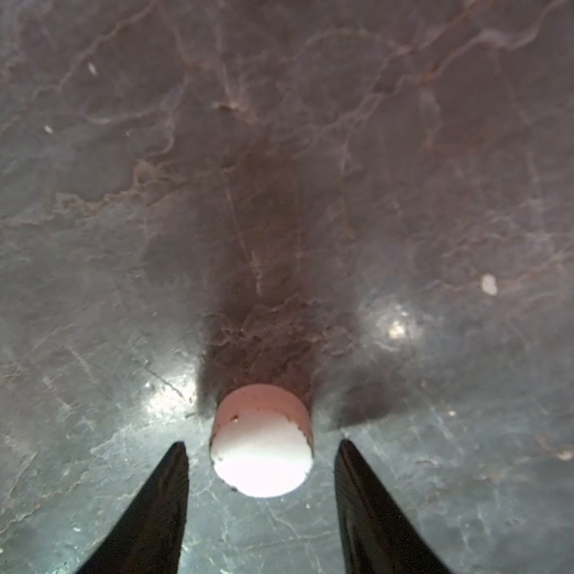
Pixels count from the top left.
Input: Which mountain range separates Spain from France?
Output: The Pyrenees separate Spain from France.
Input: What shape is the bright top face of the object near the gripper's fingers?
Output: It is round, like a disc.
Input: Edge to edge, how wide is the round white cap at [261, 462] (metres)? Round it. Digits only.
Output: 0.03
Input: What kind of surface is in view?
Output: A dark, glossy, marble-like surface with veins
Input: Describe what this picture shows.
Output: A small white and pinkish cylindrical object is between two dark gripper fingers on a shiny, veined, dark stone-like surface.
